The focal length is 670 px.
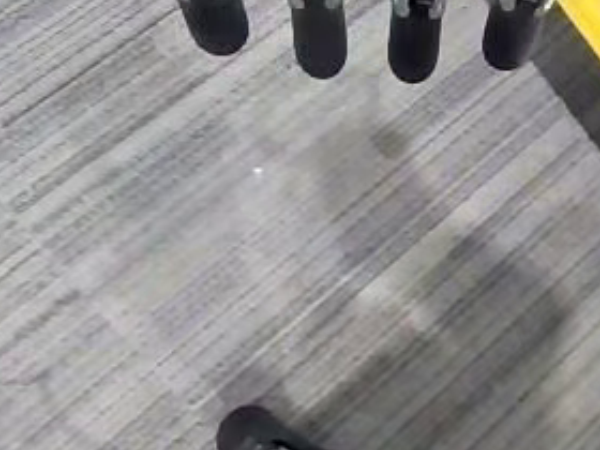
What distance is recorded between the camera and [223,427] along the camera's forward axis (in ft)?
1.95

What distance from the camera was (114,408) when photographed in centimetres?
61.6

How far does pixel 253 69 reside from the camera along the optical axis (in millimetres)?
630

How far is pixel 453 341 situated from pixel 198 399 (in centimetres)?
23.9

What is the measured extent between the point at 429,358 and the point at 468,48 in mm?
303

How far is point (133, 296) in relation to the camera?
2.035 feet

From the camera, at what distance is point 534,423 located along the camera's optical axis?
24.16 inches

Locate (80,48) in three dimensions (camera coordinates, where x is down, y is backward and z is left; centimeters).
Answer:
(-15.9, -63.0, 19.3)

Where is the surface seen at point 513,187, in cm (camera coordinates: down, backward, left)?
(-3.7, -62.5, -20.8)

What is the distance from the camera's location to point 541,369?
2.023ft

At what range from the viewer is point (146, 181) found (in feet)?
2.05

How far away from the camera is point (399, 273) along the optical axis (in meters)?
0.62

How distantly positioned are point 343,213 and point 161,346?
0.662 feet

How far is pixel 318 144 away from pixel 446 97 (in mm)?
133

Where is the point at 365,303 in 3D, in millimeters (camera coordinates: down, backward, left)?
(74, -621, -62)

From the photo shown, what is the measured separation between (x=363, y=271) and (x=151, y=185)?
0.21 metres

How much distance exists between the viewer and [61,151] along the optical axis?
626mm

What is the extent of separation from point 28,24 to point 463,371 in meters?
0.51
